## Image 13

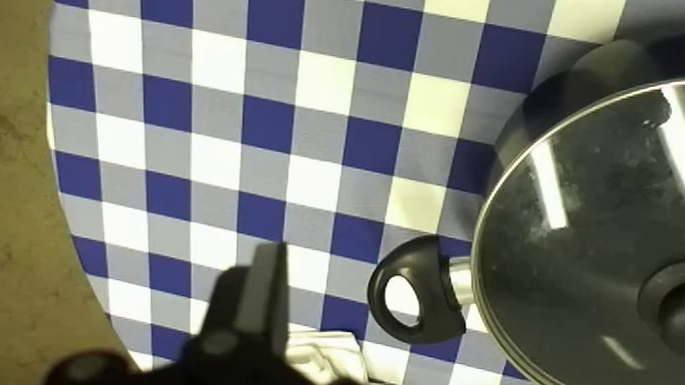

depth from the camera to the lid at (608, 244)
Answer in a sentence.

The camera depth at the lid at (608, 244) is 0.414m.

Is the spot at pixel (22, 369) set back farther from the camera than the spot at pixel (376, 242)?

Yes

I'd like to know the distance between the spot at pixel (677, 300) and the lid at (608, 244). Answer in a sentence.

The distance from the spot at pixel (677, 300) to the lid at (608, 244) is 0.047m.

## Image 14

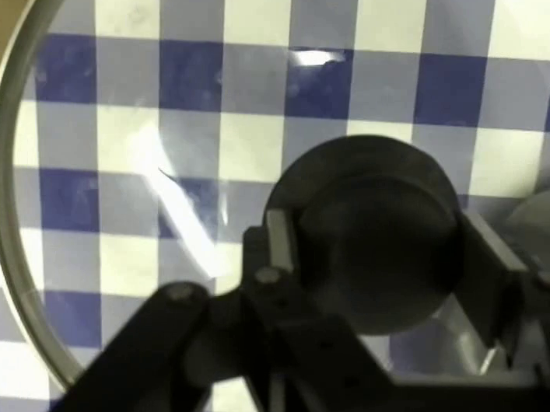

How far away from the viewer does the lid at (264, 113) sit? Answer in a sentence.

From the lens, the lid at (264, 113) is about 0.362m away.

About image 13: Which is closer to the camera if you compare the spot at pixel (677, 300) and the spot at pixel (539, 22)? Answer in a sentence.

In the comparison between the spot at pixel (677, 300) and the spot at pixel (539, 22), the closer to the camera is the spot at pixel (677, 300).

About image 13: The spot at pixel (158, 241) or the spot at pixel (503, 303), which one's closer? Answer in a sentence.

Of the spot at pixel (158, 241) and the spot at pixel (503, 303), the one nearer the lens is the spot at pixel (503, 303).

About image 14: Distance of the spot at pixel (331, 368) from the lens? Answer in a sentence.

The camera is separated from the spot at pixel (331, 368) by 0.092m.

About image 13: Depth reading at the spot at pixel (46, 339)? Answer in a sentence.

The photo places the spot at pixel (46, 339) at a depth of 1.973m.

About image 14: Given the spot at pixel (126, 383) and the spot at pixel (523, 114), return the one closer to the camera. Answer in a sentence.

Looking at the spot at pixel (126, 383) and the spot at pixel (523, 114), the camera sits closer to the spot at pixel (126, 383).

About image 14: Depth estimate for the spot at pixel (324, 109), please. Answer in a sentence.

Seen from the camera, the spot at pixel (324, 109) lies at a depth of 0.359m.

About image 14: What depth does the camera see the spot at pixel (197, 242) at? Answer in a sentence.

Relative to the camera, the spot at pixel (197, 242) sits at a depth of 0.391m.

